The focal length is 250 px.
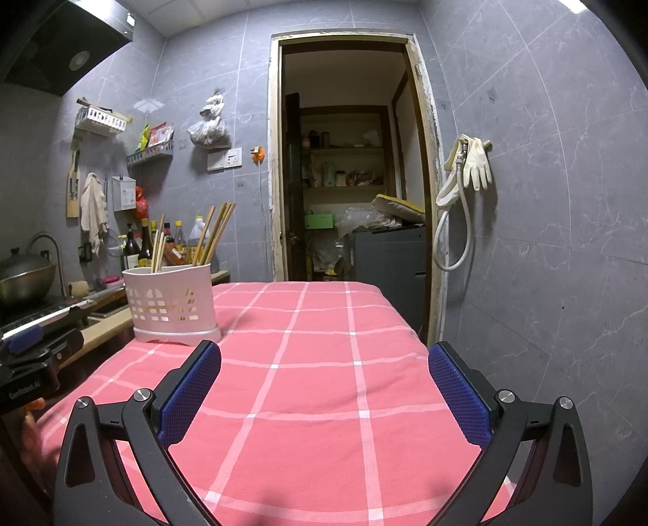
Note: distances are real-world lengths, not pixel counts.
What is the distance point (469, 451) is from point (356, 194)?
2.310 meters

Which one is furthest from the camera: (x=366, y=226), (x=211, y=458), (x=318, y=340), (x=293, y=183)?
(x=293, y=183)

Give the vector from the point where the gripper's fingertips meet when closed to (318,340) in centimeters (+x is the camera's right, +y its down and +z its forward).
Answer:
(-0.6, 7.2, 25.0)

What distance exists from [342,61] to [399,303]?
6.213 feet

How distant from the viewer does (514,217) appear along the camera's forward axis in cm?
61.3

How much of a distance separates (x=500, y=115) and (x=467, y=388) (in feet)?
3.050

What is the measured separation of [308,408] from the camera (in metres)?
0.219

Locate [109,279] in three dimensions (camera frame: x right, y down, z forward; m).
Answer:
(-0.928, 0.041, 0.792)

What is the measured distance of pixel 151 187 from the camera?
101.5 centimetres

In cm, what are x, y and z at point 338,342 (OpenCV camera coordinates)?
(2.5, 11.0, 36.8)

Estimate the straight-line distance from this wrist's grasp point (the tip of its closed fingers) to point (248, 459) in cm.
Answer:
12.9

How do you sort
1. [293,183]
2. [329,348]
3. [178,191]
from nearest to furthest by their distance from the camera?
[329,348], [178,191], [293,183]

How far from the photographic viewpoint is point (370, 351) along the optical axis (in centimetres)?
33.1

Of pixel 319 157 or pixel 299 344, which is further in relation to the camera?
pixel 319 157

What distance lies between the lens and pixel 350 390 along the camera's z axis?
243 millimetres

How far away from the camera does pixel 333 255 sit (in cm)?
229.6

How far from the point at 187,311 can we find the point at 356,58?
206.4cm

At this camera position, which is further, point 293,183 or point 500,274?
point 293,183

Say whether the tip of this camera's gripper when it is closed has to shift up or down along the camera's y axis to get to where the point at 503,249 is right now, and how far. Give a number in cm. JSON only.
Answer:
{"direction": "up", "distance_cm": 10.8}

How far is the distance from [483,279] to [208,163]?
1.284 m

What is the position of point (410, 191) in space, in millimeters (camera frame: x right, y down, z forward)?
(715, -639, 1861)

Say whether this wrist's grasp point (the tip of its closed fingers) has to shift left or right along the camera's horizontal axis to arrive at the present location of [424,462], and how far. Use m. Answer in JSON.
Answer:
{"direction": "right", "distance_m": 0.078}

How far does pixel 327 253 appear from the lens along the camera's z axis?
2.311 m

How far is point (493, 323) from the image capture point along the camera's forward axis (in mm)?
753

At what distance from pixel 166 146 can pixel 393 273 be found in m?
1.402

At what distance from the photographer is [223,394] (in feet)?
0.780
